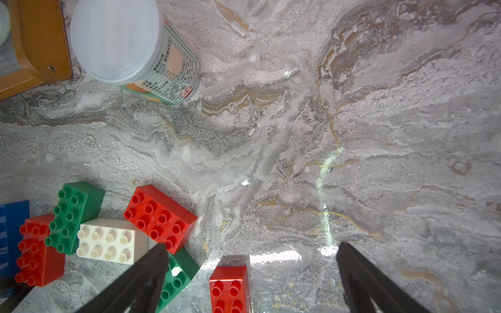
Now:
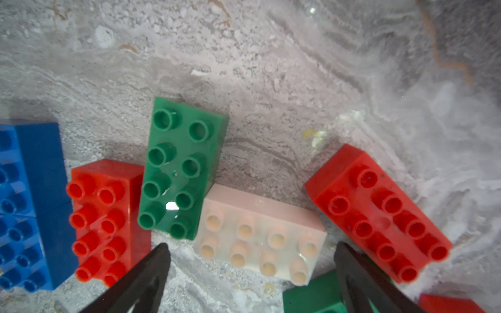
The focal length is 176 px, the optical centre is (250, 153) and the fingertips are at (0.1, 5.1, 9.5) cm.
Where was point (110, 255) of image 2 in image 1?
[33, 264]
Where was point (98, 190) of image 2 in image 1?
[32, 229]
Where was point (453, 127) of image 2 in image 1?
[195, 164]
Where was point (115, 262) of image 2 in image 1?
[35, 268]
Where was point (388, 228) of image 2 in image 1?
[155, 221]
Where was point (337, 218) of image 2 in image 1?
[130, 221]
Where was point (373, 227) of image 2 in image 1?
[145, 222]
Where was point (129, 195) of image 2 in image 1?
[47, 231]
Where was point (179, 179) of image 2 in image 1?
[66, 218]
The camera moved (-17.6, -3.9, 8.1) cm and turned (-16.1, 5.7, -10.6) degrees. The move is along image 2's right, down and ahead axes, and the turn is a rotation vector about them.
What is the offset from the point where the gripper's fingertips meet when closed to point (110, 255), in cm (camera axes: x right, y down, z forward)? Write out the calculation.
In image 1: (33, 264)
Lens distortion: small
Without the rotation = (33, 264) rotated by (16.1, -5.7, 10.6) degrees = (-4, 172)
Disparity in x = -4 - 110 = -114 px
Pixels from centre = -4 - 250 = -254 px
Depth = (focal length * move right - pixels from centre * move ahead) / disparity = (176 * (-17.6) - (-254) * 8.1) / (-114) = (-3097.6 - (-2057.4)) / (-114) = -1040.2 / (-114) = 9.1 cm
Right of the camera: about -7.3 cm
Down from the camera: about 4.9 cm
Offset = (right, down, depth) - fingertips = (-7.3, 4.9, 9.1) - (0.1, 5.1, 9.5) = (-7.4, -0.2, -0.4) cm
Is that point where the fingertips would close? no
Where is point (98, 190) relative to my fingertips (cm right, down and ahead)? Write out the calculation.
In image 1: (32, 229)
Lens distortion: small
Without the rotation = (32, 229) rotated by (16.1, -5.7, 10.6) degrees = (-12, 137)
Disparity in x = -12 - 98 = -110 px
Pixels from centre = -12 - 250 = -262 px
Depth = (focal length * move right - pixels from centre * move ahead) / disparity = (176 * (-17.6) - (-262) * 8.1) / (-110) = (-3097.6 - (-2122.2)) / (-110) = -975.4 / (-110) = 8.9 cm
Right of the camera = (x - centre x) * depth / focal length = (98 - 250) * 8.9 / 176 = -7.7 cm
Down from the camera = (y - centre y) * depth / focal length = (190 - 153) * 8.9 / 176 = 1.9 cm
Offset = (right, down, depth) - fingertips = (-7.7, 1.9, 8.9) - (0.1, 5.1, 9.5) = (-7.8, -3.2, -0.6) cm
Is that point where the fingertips would close? no
